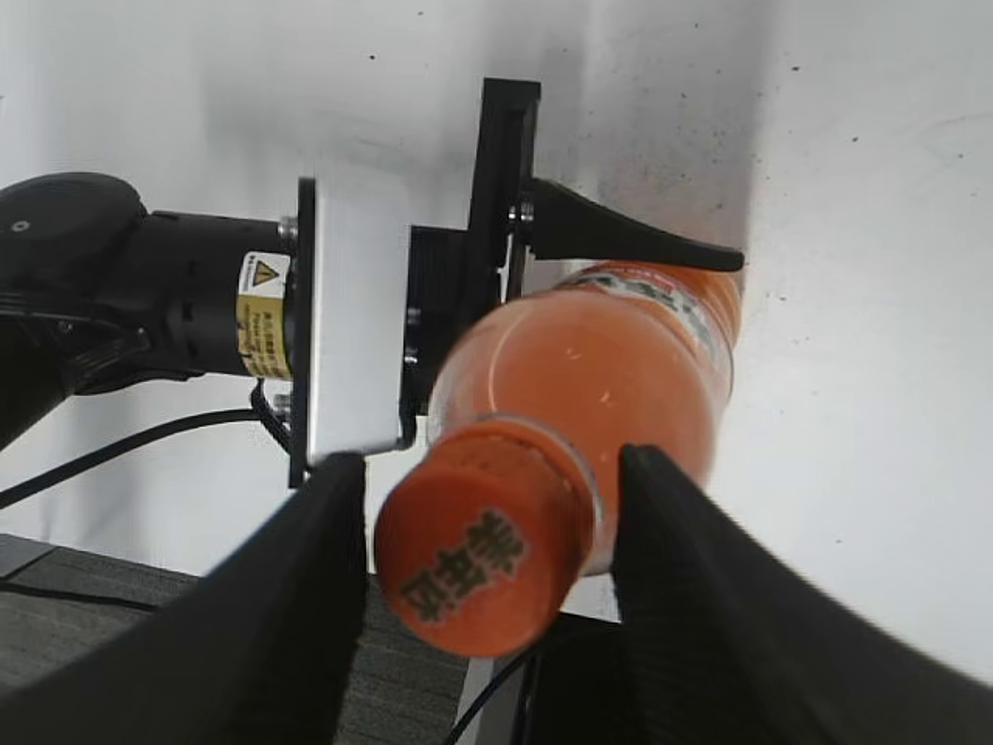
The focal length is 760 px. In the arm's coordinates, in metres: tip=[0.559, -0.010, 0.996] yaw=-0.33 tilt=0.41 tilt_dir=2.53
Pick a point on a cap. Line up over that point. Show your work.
Cap: pixel (474, 550)
Going straight down, the gripper lands at: (492, 504)
Offset right in the image ≈ 0.004 m
Offset up in the image ≈ 0.004 m
Image right, in the arm's axes = (cos(yaw), sin(yaw)) = (cos(-0.33), sin(-0.33)) = (0.946, -0.324)
Image up, in the arm's axes = (-sin(yaw), cos(yaw)) = (0.324, 0.946)
Move = offset right × image right + offset up × image up = 0.004 × (0.946, -0.324) + 0.004 × (0.324, 0.946) = (0.005, 0.002) m
New position = tip + move = (0.559, -0.010) + (0.005, 0.002) = (0.564, -0.008) m
Distance to move = √(0.005² + 0.002²) = 0.005 m
Already lined up (within 0.02 m)? 0.005 < 0.02, so yes
